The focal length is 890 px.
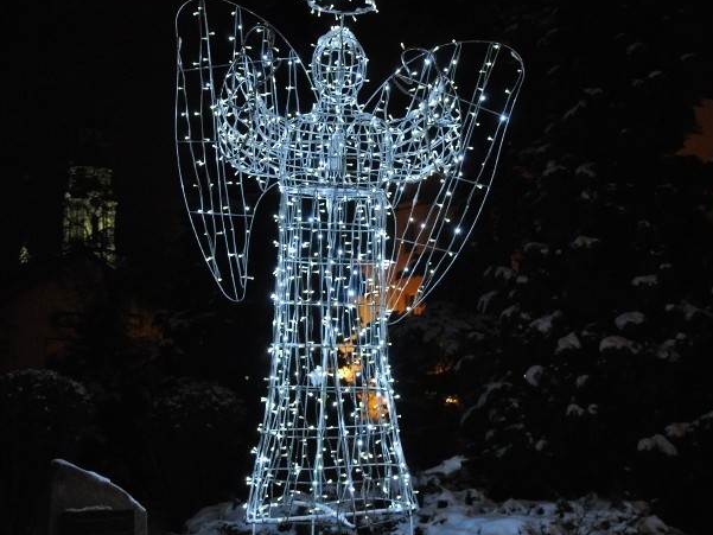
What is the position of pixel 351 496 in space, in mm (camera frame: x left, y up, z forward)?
(36, -1702, 6607)

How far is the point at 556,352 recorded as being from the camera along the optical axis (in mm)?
10573

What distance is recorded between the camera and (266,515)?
702 centimetres

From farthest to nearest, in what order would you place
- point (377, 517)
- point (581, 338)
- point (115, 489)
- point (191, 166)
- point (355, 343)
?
point (191, 166) > point (581, 338) > point (377, 517) > point (355, 343) > point (115, 489)

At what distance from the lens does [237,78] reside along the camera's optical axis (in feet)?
23.2

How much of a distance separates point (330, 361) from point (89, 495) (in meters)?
2.55

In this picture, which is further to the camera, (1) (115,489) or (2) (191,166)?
(2) (191,166)

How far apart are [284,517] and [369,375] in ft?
4.61

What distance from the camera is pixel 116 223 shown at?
2057 centimetres

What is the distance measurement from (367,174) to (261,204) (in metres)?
8.64

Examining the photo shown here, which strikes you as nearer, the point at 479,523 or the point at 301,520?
the point at 301,520

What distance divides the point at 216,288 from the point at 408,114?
979cm

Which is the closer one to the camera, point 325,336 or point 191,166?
point 325,336

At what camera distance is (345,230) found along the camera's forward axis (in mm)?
7427

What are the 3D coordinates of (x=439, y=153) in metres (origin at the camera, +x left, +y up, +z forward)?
(-0.71, 0.97, 7.64)

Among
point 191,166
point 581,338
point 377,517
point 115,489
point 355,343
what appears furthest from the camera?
point 191,166

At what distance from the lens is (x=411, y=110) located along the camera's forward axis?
7.47m

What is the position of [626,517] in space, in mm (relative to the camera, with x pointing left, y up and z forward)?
(-2542, -2354, 8398)

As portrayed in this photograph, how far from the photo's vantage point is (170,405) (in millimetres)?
11303

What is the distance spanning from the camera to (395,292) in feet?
26.5

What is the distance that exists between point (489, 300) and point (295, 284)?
17.4 feet

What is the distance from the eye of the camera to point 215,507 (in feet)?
35.4

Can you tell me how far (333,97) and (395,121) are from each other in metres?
0.63
